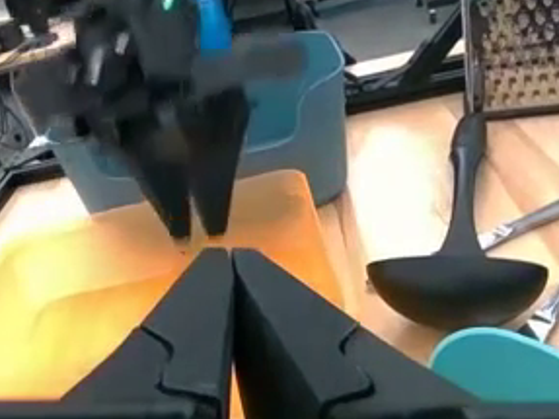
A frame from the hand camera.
From the camera's viewpoint, the closer of the surface at (435, 223) and the surface at (133, 90) is the surface at (133, 90).
The surface at (345, 2) sits 443.2 cm from the camera.
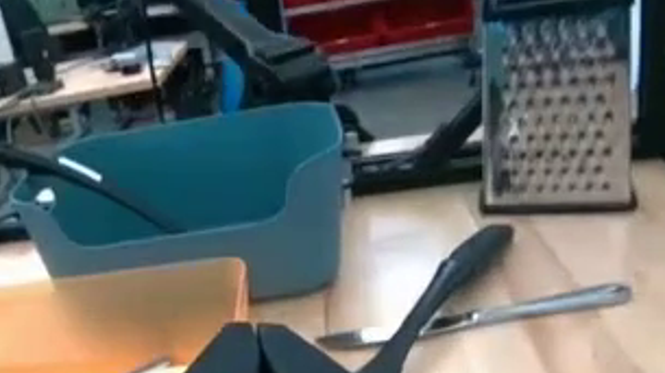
From the camera's viewpoint, the closer of the surface at (576, 299) and the surface at (40, 35) is the surface at (576, 299).
The surface at (661, 103) sits 76.0 cm from the camera.
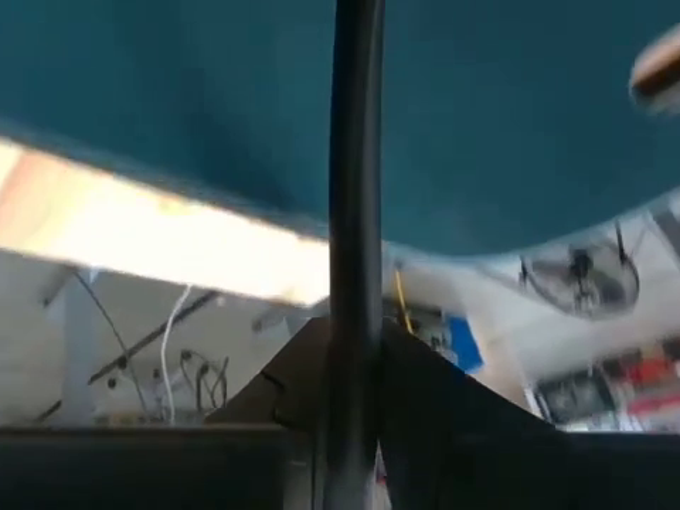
From the camera's viewpoint, the closer of the surface at (145, 327) and the surface at (540, 335) is the surface at (145, 327).
The surface at (240, 149) sits 8.9 cm from the camera.
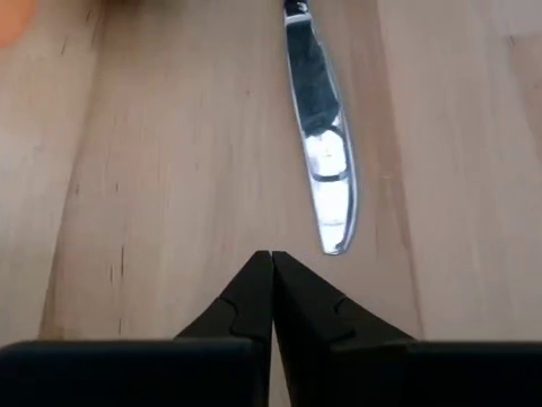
From the camera's viewpoint, the closer of the surface at (536, 204) and the surface at (414, 26) is the surface at (536, 204).
The surface at (418, 183) sits 14.1 cm from the camera.
